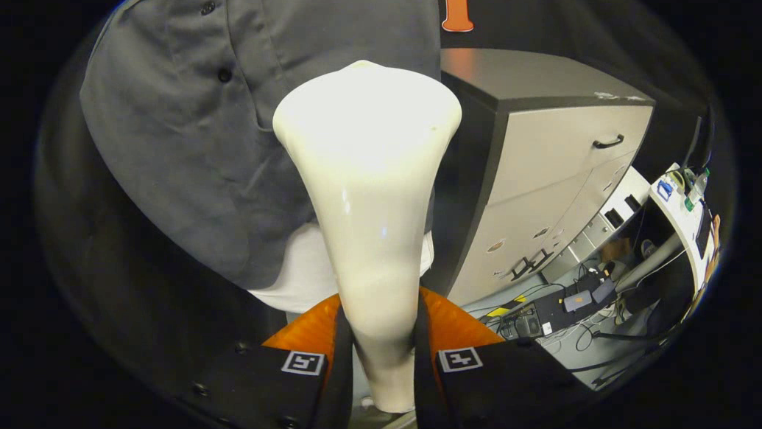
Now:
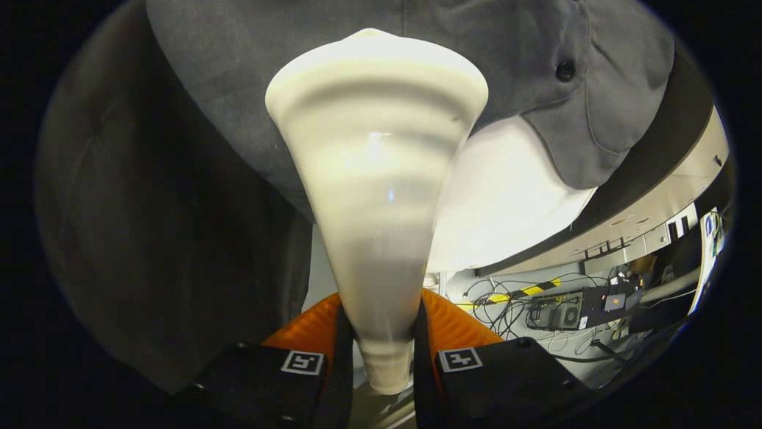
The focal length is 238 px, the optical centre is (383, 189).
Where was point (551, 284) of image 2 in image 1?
[516, 302]
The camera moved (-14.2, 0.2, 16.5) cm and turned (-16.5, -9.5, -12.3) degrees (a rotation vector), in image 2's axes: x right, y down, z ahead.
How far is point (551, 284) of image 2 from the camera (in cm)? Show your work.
Match in image 1: (516, 302)
Lens distortion: too large to triangulate
Estimated depth ≈ 95.4 cm
